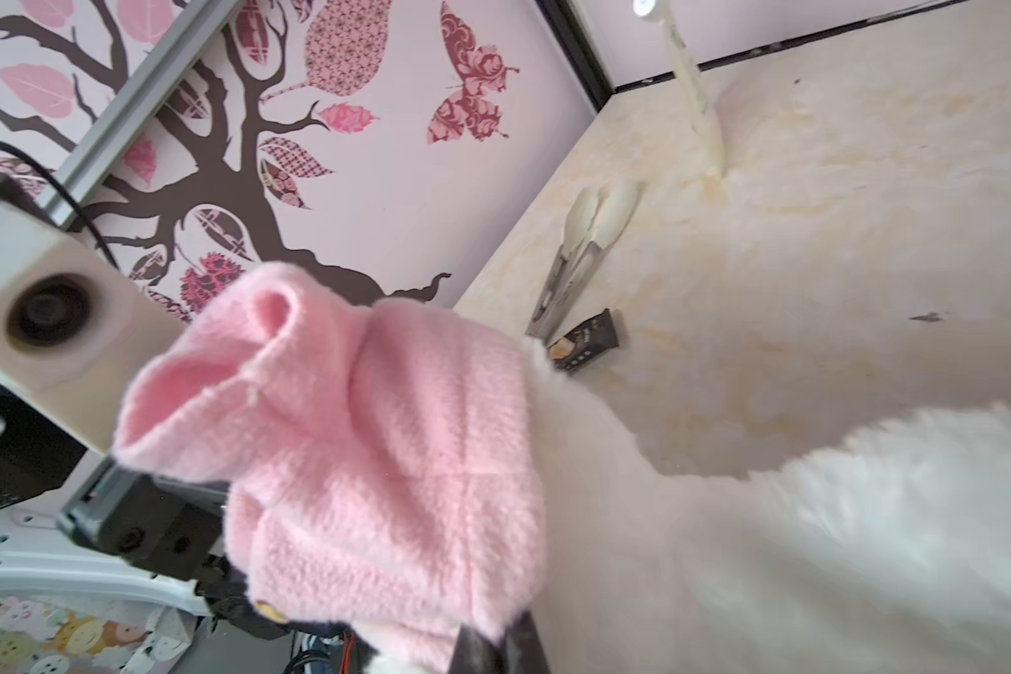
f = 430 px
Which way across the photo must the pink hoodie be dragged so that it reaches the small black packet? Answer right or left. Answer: right
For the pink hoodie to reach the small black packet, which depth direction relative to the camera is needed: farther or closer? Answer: farther
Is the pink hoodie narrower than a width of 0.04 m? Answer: no
